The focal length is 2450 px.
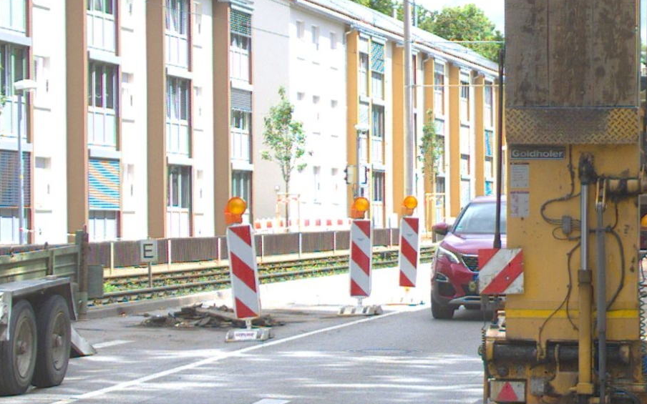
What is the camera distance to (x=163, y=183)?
72405 millimetres

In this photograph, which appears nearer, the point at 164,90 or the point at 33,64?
the point at 33,64

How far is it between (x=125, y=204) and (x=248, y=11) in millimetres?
13924

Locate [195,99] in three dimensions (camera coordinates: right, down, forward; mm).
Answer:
(-3855, -3085, 74629)

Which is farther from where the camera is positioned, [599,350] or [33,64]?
[33,64]

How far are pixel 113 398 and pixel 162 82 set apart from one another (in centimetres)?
5348

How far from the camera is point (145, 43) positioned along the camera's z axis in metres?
71.1

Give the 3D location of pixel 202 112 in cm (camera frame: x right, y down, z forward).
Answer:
(-366, -271, 7480)

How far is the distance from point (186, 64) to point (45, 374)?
53.8 meters

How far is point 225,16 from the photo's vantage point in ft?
259

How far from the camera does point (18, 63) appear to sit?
6019cm

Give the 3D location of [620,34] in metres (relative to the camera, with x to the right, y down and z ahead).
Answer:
(1.78, -1.00, 14.64)

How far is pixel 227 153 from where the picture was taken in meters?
78.9

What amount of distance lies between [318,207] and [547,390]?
62.2 meters

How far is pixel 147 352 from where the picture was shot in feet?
81.2

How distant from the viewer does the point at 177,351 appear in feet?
81.9

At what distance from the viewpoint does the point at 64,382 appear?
2006cm

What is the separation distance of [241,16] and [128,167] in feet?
43.0

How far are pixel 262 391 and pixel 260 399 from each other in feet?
2.29

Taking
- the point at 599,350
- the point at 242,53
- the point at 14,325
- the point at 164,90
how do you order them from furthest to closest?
the point at 242,53 > the point at 164,90 > the point at 14,325 > the point at 599,350

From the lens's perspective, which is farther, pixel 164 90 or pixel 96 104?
pixel 164 90

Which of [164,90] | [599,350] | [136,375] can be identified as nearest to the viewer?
[599,350]

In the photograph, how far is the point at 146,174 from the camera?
71720 millimetres
